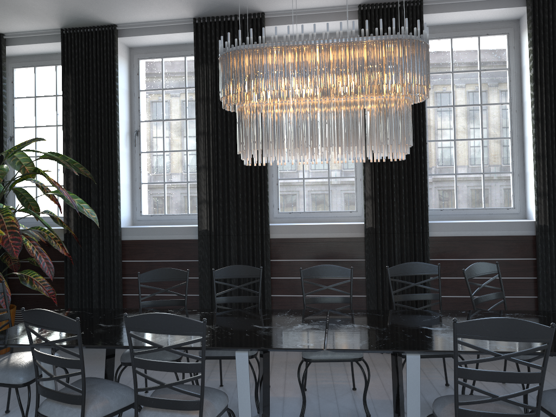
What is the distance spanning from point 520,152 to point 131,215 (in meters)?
4.11

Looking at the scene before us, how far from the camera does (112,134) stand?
4971mm

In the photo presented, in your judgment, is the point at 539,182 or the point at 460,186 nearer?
the point at 539,182

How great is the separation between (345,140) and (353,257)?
7.00 ft

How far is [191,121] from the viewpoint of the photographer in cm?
528

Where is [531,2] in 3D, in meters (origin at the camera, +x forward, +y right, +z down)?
(4.36, 2.30, -1.69)

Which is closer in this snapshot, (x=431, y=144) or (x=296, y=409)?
(x=296, y=409)

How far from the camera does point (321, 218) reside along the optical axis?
504 centimetres

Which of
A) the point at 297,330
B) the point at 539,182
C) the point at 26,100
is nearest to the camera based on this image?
the point at 297,330

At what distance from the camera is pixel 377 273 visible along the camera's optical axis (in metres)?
4.56

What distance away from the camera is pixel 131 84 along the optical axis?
5373 mm

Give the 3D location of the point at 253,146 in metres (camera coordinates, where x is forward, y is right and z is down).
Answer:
(2.82, -0.14, -0.25)

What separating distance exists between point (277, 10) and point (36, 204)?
122 inches

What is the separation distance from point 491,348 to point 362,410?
1.27 meters

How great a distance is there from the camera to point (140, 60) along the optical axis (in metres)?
5.38

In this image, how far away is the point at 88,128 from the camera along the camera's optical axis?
196 inches

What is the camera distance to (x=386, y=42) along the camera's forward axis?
267 centimetres

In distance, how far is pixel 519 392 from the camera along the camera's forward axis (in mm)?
2037

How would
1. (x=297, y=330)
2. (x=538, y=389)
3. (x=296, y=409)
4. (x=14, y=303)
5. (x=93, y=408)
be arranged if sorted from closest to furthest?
(x=538, y=389) < (x=93, y=408) < (x=297, y=330) < (x=296, y=409) < (x=14, y=303)

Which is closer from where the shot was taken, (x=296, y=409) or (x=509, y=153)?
(x=296, y=409)

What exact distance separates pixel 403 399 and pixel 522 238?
2.13 meters

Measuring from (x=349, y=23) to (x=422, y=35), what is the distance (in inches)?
87.3

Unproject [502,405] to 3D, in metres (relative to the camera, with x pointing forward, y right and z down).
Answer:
(2.27, 1.06, 1.02)
